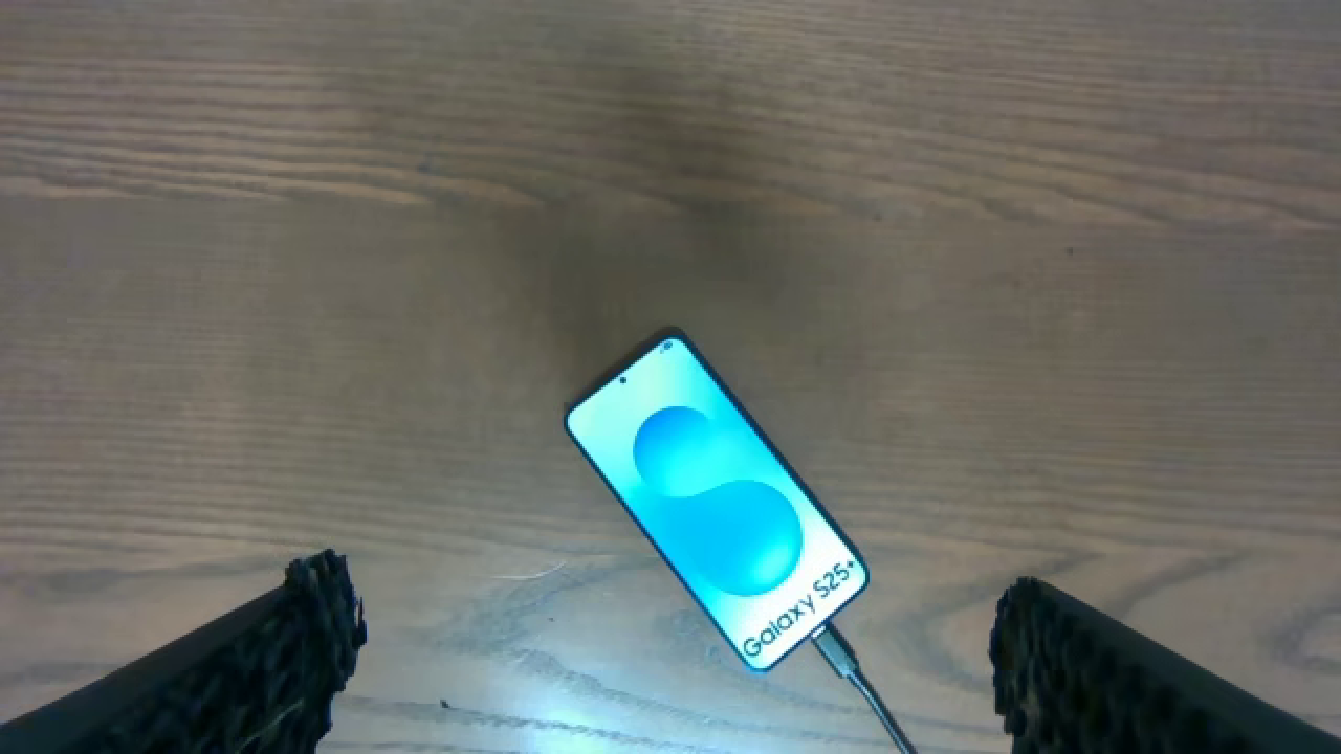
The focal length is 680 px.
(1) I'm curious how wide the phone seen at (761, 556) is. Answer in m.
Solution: 0.075
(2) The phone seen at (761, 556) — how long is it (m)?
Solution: 0.159
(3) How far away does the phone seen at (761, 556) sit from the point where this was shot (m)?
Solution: 0.328
